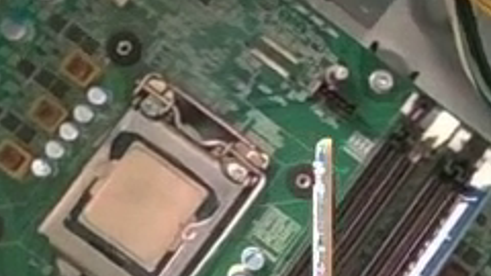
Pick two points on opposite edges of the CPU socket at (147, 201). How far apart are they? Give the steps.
Physical size ≈ 5.0 cm
Edges: (90, 161), (214, 249)
Apparent size = √((214 - 90)² + (249 - 161)²) = 152 px
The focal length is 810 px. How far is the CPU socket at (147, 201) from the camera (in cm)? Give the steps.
Depth = focal length · physical size / apparent size = 810 · 5.0 / 152 = 26.6 cm
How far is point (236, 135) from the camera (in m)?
0.270
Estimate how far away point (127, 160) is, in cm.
26.6
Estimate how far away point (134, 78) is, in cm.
27.4
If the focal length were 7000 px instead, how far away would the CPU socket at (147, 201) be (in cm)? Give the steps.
Depth = focal length · physical size / apparent size = 7000 · 5.0 / 152 = 230.3 cm
